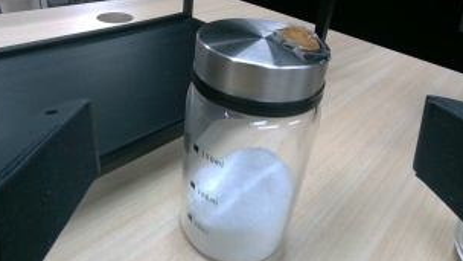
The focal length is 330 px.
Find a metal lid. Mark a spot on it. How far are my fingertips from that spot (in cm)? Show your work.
Where the fingertips would meet: at (256, 105), depth: about 11.4 cm
Metal lid: at (261, 57), depth: about 11.9 cm
Forward = object depth - fingertip depth = 11.9 - 11.4 = 0.5 cm
Right of the fingertips: about 0.2 cm
Down from the fingertips: about -1.7 cm
Total distance = sqrt(forward^2 + right^2 + down^2) = sqrt(0.5^2 + 0.2^2 + (-1.7)^2) = 1.8 cm
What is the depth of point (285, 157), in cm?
13.4
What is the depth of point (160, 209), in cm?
18.6
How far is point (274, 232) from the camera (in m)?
0.16
